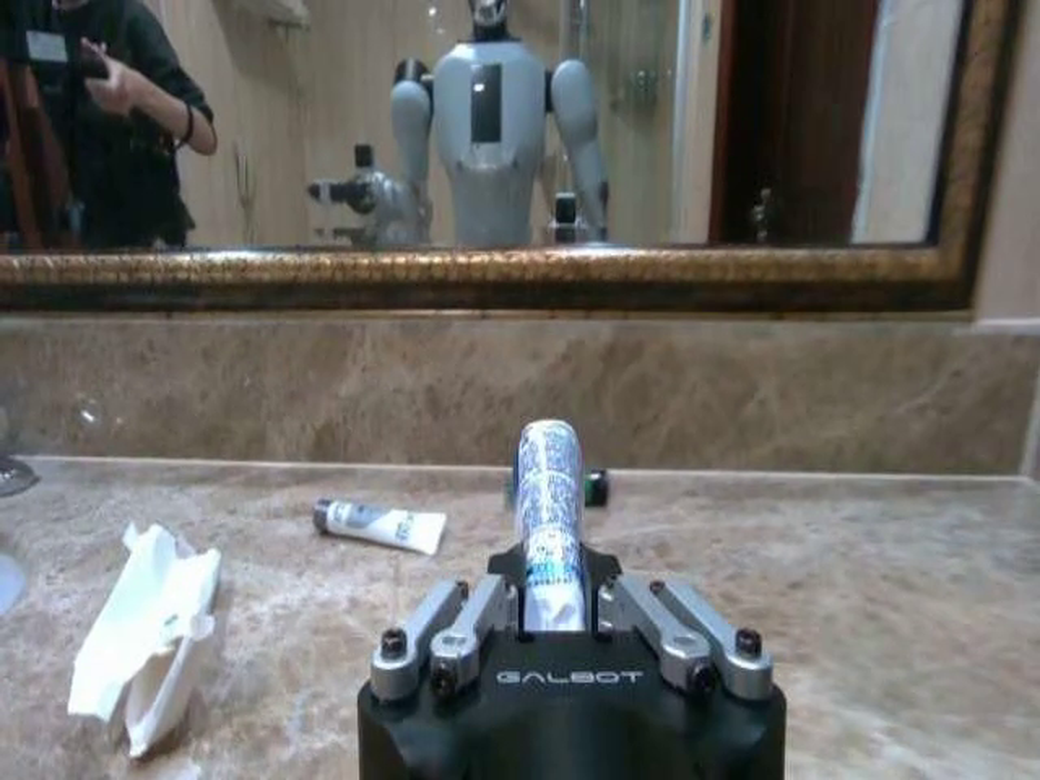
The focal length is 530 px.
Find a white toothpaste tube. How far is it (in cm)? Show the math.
Location: (402, 528)
Opposite edges: (313, 514), (440, 535)
Size in pixels = sqrt((440 - 313)**2 + (535 - 514)**2) = 129 px
Physical size ~ 11.5 cm
Depth = focal length * physical size / size in pixels = 530 * 11.5 / 129 = 47.2 cm
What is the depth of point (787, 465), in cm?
55.8
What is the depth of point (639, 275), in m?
0.518
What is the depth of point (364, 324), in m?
0.558
